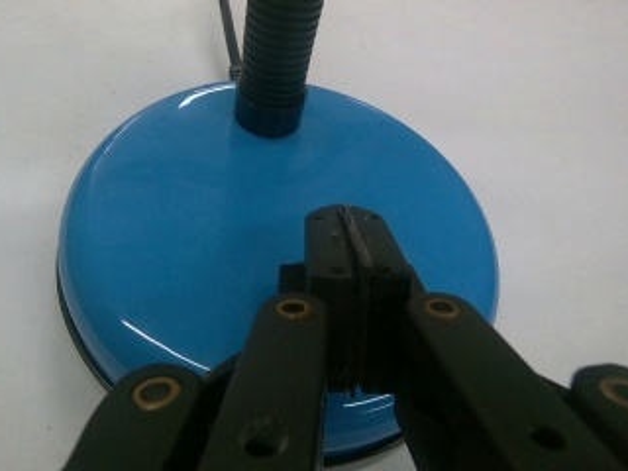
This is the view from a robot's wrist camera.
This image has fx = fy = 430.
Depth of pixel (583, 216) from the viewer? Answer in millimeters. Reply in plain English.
Pixel (583, 216) sits 195 millimeters from the camera.

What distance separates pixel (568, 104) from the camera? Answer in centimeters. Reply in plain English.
The depth of pixel (568, 104) is 25.8 centimeters.

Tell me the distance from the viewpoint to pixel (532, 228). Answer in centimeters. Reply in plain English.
The camera is separated from pixel (532, 228) by 18.4 centimeters.

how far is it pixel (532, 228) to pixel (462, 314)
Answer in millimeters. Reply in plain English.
The real-world distance between pixel (532, 228) and pixel (462, 314) is approximately 132 millimeters.

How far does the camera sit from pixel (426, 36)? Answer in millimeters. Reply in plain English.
From where the picture was taken, pixel (426, 36) is about 277 millimeters away.

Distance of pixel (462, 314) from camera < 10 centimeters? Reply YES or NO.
YES

